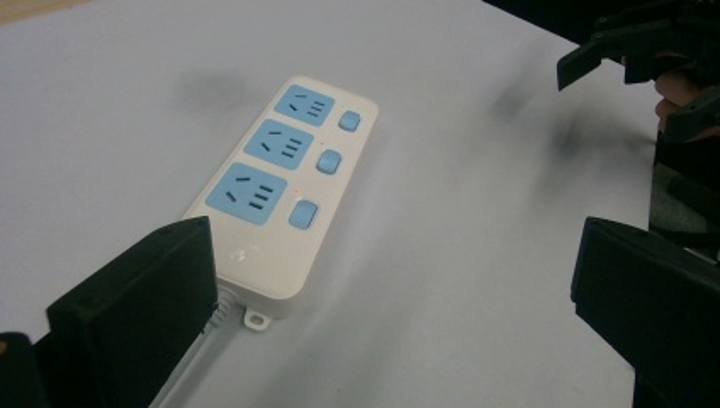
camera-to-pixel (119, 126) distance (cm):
24.9
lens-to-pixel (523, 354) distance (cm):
21.4
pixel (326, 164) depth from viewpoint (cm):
22.5
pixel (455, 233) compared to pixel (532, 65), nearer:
pixel (455, 233)
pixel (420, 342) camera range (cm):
20.5
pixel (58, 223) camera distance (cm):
20.2
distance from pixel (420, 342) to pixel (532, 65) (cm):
35.5
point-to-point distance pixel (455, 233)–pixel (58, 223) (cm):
23.9
